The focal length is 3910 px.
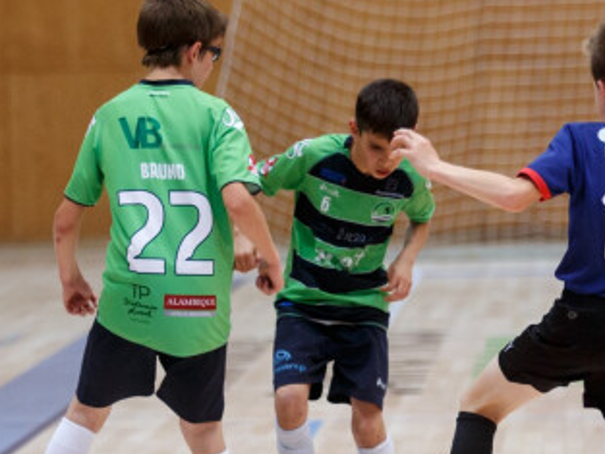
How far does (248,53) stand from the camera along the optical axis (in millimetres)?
30503

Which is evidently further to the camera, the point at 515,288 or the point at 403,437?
the point at 515,288

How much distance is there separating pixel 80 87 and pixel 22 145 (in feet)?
2.12

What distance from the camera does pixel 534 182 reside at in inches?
314

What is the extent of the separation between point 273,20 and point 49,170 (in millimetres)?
2123

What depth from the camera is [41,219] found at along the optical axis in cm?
3071

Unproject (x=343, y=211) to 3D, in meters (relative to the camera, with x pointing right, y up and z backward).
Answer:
(0.10, 0.04, -9.96)

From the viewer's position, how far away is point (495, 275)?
25940 millimetres

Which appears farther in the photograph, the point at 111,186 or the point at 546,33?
the point at 546,33

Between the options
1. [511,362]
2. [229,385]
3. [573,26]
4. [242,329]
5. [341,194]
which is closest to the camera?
[511,362]

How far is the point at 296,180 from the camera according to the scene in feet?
32.8

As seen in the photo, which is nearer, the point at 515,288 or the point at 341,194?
the point at 341,194

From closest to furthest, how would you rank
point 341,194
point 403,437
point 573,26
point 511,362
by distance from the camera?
point 511,362
point 341,194
point 403,437
point 573,26

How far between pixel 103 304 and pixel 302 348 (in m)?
1.21

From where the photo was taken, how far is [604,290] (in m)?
8.24

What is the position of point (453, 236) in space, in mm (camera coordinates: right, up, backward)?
(1173, -75, -30474)

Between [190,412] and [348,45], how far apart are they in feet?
71.6

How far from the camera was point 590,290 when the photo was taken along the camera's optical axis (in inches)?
325

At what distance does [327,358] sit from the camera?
10123 millimetres

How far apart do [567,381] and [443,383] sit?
27.8ft

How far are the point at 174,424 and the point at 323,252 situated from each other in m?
5.07

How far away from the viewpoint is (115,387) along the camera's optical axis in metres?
8.97

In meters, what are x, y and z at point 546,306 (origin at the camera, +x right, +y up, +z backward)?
(1.39, -0.45, -22.39)
